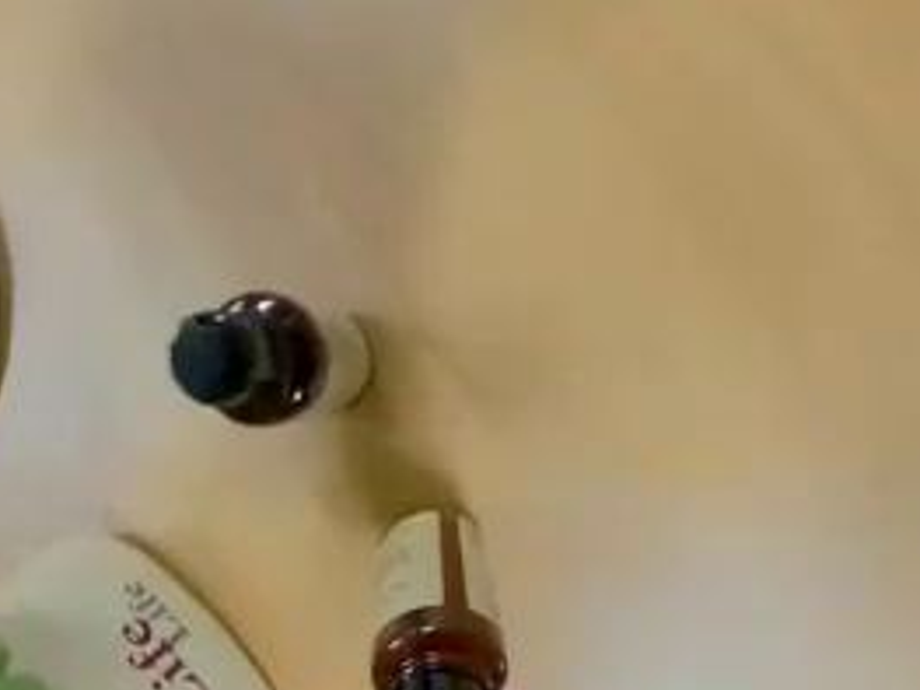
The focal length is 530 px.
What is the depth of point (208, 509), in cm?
18.5
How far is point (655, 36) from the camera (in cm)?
15.0
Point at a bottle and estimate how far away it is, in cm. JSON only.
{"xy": [257, 359], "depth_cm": 10.2}
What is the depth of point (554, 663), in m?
0.177
